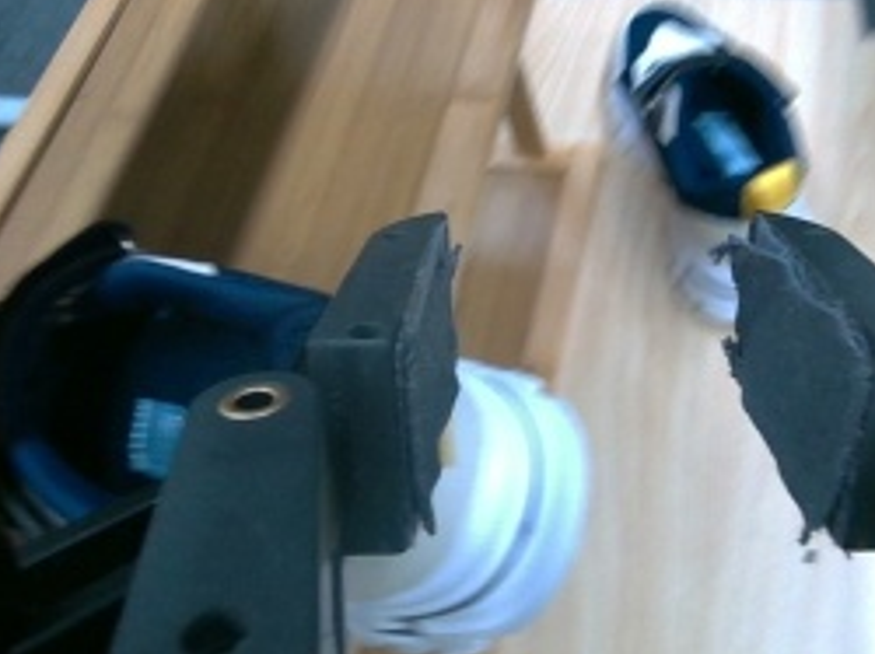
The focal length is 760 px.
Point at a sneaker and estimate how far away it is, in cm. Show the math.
Pixel: (701, 106)
Opposite edges: (667, 172), (793, 130)
Apparent size = √((793 − 667)² + (172 − 130)²) = 133 px
Physical size ≈ 6.9 cm
Depth = focal length × physical size ÷ apparent size = 760 × 6.9 ÷ 133 = 39.4 cm
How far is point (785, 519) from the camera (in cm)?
38.9
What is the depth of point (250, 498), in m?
0.063
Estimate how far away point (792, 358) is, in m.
0.097
